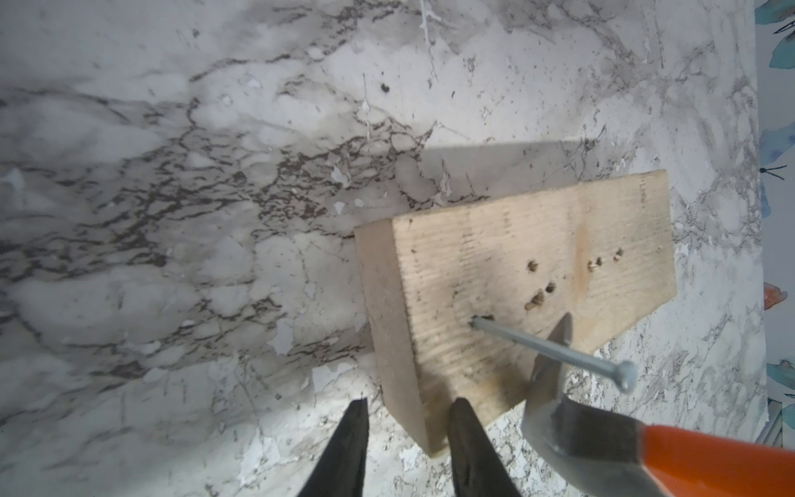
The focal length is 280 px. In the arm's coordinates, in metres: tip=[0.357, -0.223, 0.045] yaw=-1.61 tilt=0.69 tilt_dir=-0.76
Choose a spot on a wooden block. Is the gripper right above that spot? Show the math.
Wooden block: at (528, 257)
Where the gripper would land: (401, 411)
Offset right in the picture ≈ 0.053 m
Offset up in the picture ≈ 0.049 m
Picture right, in the arm's axes = (cos(yaw), sin(yaw)) = (cos(-1.61), sin(-1.61)) = (-0.039, -0.999)
Picture up, in the arm's axes = (-sin(yaw), cos(yaw)) = (0.999, -0.039)
Move = offset right × picture right + offset up × picture up = 0.053 × (-0.039, -0.999) + 0.049 × (0.999, -0.039) = (0.047, -0.055) m
New position = tip + move = (0.357, -0.223) + (0.047, -0.055) = (0.404, -0.278) m
Distance to move = √(0.047² + (-0.055)²) = 0.072 m
Lined up (within 0.02 m)? 0.072 ≥ 0.02, so no
